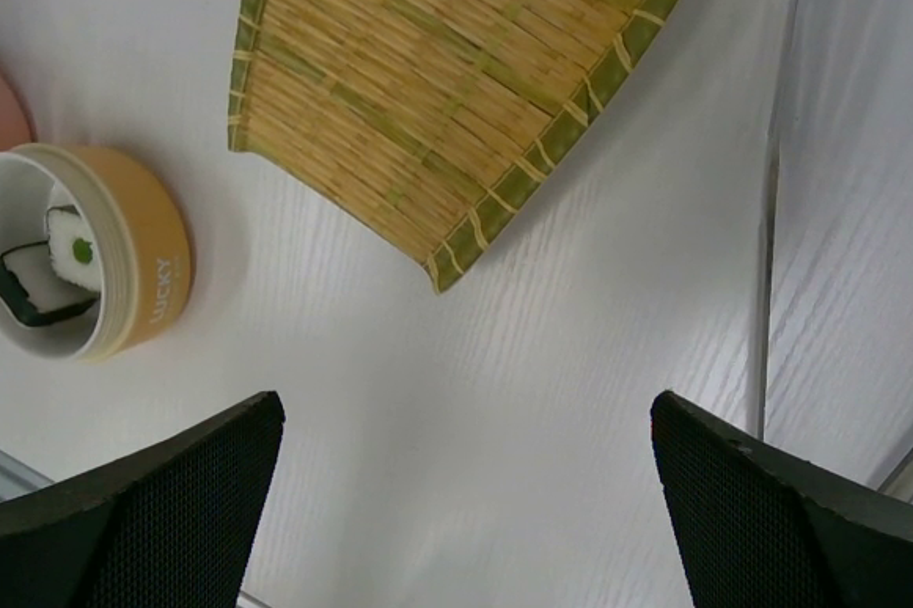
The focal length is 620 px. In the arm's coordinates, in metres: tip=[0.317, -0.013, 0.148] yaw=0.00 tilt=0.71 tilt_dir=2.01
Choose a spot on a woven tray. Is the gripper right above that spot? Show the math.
Woven tray: at (447, 65)
Where the gripper would land: (570, 296)
Gap right in the picture ≈ -0.052 m
Gap up in the picture ≈ 0.096 m
Picture right, in the arm's axes = (cos(yaw), sin(yaw)) = (cos(0.00), sin(0.00)) = (1.000, 0.000)
Picture up, in the arm's axes = (-sin(yaw), cos(yaw)) = (0.000, 1.000)
Move = gap right × picture right + gap up × picture up = -0.052 × (1.000, 0.000) + 0.096 × (0.000, 1.000) = (-0.052, 0.096) m
New position = tip + move = (0.317, -0.013) + (-0.052, 0.096) = (0.265, 0.083) m
Distance to move = √((-0.052)² + 0.096²) = 0.109 m
Lined up (within 0.02 m)? 0.109 ≥ 0.02, so no
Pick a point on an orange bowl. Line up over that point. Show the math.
Orange bowl: at (132, 277)
Where the gripper would land: (570, 296)
Gap right in the picture ≈ -0.211 m
Gap up in the picture ≈ 0.002 m
Picture right, in the arm's axes = (cos(yaw), sin(yaw)) = (cos(0.00), sin(0.00)) = (1.000, 0.000)
Picture up, in the arm's axes = (-sin(yaw), cos(yaw)) = (0.000, 1.000)
Move = gap right × picture right + gap up × picture up = -0.211 × (1.000, 0.000) + 0.002 × (0.000, 1.000) = (-0.211, 0.002) m
New position = tip + move = (0.317, -0.013) + (-0.211, 0.002) = (0.106, -0.011) m
Distance to move = √((-0.211)² + 0.002²) = 0.211 m
Lined up to begin with (within 0.02 m)? 0.211 ≥ 0.02, so no
